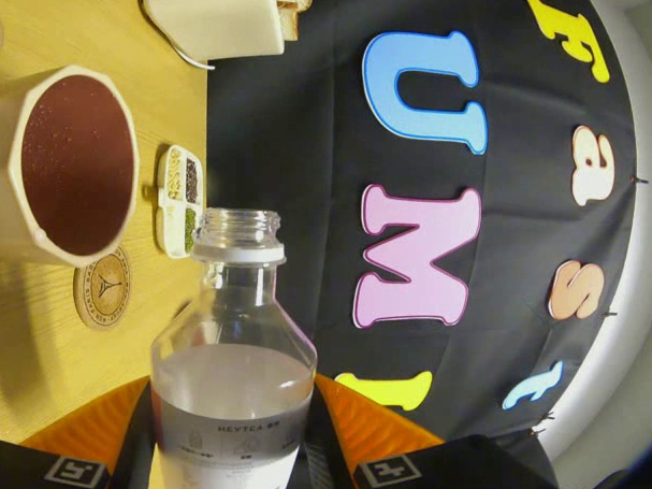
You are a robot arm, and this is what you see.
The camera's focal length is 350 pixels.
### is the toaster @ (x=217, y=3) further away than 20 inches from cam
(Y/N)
N.

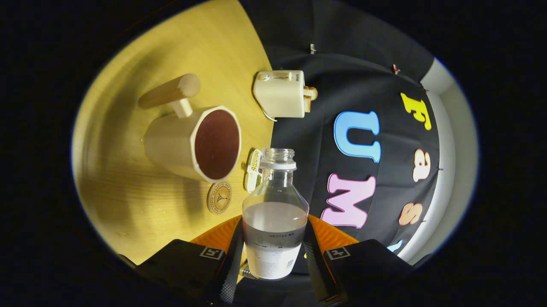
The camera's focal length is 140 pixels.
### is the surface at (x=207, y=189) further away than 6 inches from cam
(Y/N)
Y.

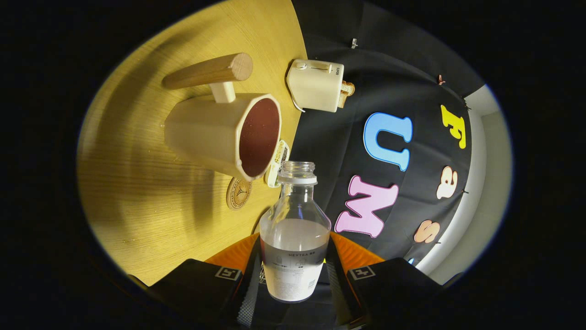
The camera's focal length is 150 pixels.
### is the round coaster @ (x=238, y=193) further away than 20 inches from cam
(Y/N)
N.

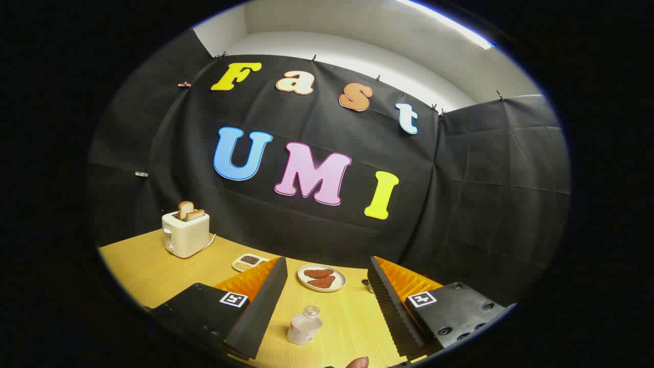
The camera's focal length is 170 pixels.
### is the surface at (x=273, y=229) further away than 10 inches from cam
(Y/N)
Y.

